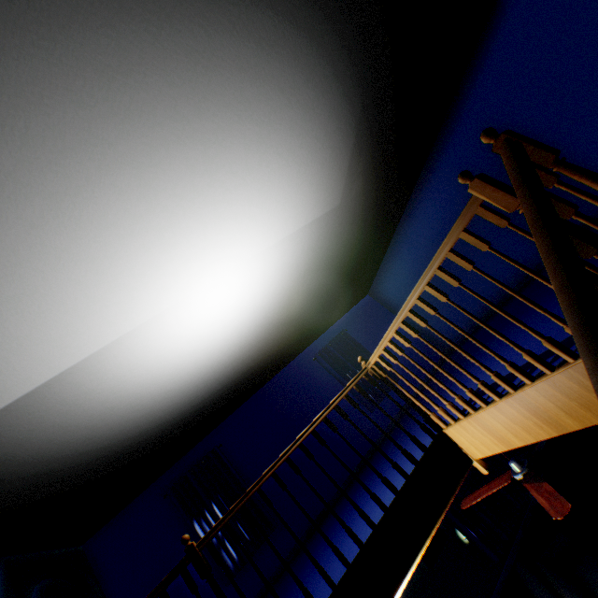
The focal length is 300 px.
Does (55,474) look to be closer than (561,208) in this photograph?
No

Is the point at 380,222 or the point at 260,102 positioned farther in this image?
the point at 380,222

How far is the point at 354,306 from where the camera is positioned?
1036cm

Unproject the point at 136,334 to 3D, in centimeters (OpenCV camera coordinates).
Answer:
(-188, 41, 347)

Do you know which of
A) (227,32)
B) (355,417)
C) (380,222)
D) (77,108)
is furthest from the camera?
(355,417)

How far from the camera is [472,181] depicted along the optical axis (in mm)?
1709

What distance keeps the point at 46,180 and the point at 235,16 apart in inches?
69.6

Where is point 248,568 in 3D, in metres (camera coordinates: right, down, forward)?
(-1.05, 5.55, 6.16)

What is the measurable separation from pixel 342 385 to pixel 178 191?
23.4 feet

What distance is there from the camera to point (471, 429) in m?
2.92

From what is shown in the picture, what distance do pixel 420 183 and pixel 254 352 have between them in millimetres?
5505

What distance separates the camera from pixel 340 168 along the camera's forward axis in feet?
14.4

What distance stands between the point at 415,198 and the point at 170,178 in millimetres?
6411

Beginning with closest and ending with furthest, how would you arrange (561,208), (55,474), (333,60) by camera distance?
1. (561,208)
2. (333,60)
3. (55,474)

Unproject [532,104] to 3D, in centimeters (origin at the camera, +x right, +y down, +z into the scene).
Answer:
(389, -325, 498)

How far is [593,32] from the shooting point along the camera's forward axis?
4.15m

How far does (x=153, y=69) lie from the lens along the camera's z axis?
202 centimetres

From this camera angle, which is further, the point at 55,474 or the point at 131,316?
the point at 55,474

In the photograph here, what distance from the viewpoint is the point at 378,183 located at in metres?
5.67

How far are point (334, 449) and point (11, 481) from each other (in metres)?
6.18

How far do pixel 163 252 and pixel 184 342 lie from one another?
1.68 meters

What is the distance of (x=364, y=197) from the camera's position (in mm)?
5605

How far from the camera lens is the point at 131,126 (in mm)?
2129
